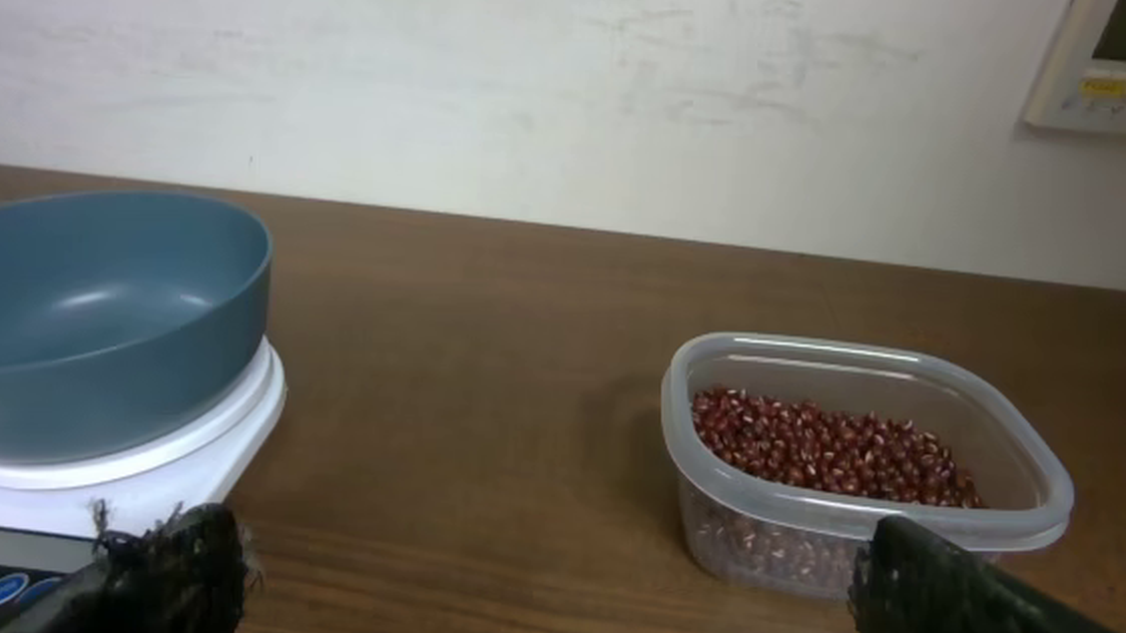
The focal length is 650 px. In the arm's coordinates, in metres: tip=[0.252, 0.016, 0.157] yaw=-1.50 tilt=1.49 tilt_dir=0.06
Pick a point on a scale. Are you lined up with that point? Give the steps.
Scale: pixel (11, 529)
Where the gripper would land if lowered vertically: below the picture
Error right in the picture ≈ -0.212 m
Error up in the picture ≈ 0.115 m
Picture right, in the arm's axes = (cos(yaw), sin(yaw)) = (cos(-1.50), sin(-1.50)) = (0.071, -0.997)
Picture up, in the arm's axes = (-sin(yaw), cos(yaw)) = (0.997, 0.071)
Move = error right × picture right + error up × picture up = -0.212 × (0.071, -0.997) + 0.115 × (0.997, 0.071) = (0.100, 0.220) m
Target = tip + move = (0.252, 0.016) + (0.100, 0.220) = (0.352, 0.236) m
Distance to move = √(0.100² + 0.220²) = 0.242 m
Lined up (within 0.02 m)? 0.242 ≥ 0.02, so no
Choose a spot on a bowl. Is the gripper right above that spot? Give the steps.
Bowl: pixel (95, 303)
Where the gripper would land if lowered vertically: below the picture
Error right in the picture ≈ -0.249 m
Error up in the picture ≈ 0.242 m
Picture right, in the arm's axes = (cos(yaw), sin(yaw)) = (cos(-1.50), sin(-1.50)) = (0.071, -0.997)
Picture up, in the arm's axes = (-sin(yaw), cos(yaw)) = (0.997, 0.071)
Move = error right × picture right + error up × picture up = -0.249 × (0.071, -0.997) + 0.242 × (0.997, 0.071) = (0.224, 0.265) m
Target = tip + move = (0.252, 0.016) + (0.224, 0.265) = (0.476, 0.281) m
Distance to move = √(0.224² + 0.265²) = 0.347 m
Lined up (within 0.02 m)? 0.347 ≥ 0.02, so no
